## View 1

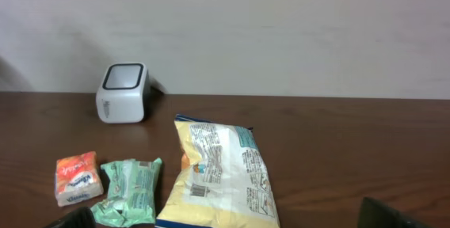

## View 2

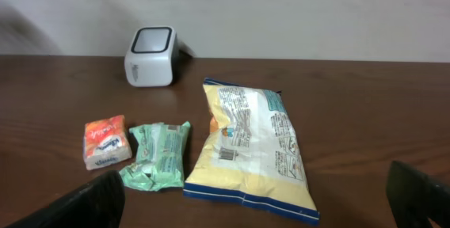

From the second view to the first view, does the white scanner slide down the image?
Yes

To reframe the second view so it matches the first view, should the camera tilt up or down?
Up

